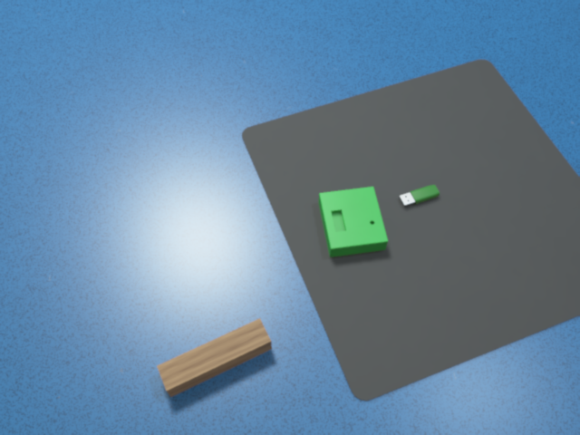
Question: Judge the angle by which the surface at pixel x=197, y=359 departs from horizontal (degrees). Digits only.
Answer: 0

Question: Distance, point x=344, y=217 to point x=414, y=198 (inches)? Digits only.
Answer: 3

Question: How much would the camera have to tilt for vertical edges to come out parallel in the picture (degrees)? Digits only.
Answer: 60

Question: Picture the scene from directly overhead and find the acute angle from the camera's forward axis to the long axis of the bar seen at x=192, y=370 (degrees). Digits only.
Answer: 63

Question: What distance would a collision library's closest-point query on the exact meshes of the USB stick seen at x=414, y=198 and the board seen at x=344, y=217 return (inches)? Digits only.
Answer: 1

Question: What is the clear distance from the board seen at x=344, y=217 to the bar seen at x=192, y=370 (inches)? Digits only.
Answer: 4

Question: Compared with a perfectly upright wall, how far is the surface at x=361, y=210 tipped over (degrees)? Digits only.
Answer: 90

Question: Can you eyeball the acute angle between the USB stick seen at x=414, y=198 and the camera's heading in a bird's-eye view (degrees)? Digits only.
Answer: 69

